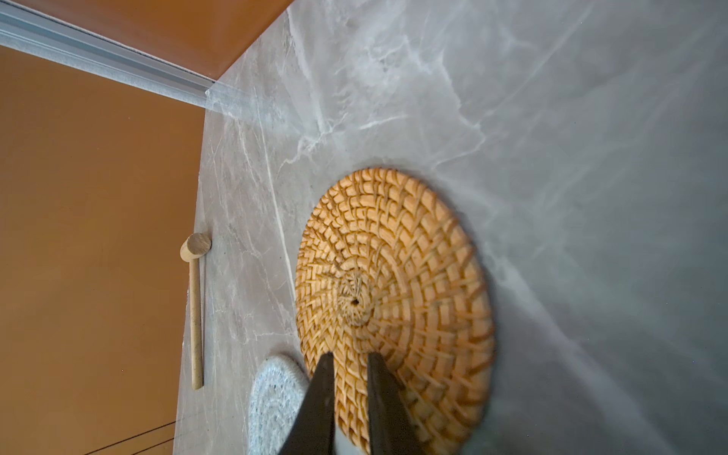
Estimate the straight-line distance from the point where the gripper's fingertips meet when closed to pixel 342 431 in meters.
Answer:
0.04

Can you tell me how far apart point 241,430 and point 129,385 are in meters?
0.41

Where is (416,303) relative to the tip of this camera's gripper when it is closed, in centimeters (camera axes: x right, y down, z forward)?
(2.2, -2.4, -0.8)

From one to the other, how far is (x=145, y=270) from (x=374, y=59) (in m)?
0.52

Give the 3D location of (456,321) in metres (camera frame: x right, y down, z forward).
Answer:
(0.030, 0.028, 0.076)

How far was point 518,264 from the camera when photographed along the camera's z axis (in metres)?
0.07

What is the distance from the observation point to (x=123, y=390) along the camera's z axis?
0.46 metres

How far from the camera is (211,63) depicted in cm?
40.2

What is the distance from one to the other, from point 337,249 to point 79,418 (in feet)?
2.04

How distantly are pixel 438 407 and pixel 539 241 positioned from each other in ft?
0.18

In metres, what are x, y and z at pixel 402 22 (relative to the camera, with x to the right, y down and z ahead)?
(0.020, -0.078, 0.107)

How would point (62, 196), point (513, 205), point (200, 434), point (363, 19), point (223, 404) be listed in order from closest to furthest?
point (513, 205)
point (363, 19)
point (223, 404)
point (200, 434)
point (62, 196)

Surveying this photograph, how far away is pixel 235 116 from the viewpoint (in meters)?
0.28

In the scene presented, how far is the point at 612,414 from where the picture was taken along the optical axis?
0.05 m

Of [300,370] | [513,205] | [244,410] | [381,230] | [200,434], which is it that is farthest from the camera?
[200,434]

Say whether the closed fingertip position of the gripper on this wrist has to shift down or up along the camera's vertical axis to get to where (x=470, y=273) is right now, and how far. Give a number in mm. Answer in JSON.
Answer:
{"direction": "up", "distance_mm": 36}

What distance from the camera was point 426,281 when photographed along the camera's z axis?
3.29 inches

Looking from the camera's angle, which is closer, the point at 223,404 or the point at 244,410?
the point at 244,410

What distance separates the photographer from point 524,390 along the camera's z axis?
66mm

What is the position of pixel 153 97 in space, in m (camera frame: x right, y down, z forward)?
(-0.345, -0.197, 0.436)

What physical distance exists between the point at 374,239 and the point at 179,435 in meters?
0.55

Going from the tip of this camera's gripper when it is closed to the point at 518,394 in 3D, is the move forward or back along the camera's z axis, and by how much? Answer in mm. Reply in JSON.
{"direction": "back", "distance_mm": 27}

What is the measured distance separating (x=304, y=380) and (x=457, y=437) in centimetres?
9.3

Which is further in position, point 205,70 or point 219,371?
point 205,70

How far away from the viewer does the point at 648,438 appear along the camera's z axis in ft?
0.17

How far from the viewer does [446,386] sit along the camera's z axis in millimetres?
76

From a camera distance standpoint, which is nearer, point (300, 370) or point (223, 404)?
point (300, 370)
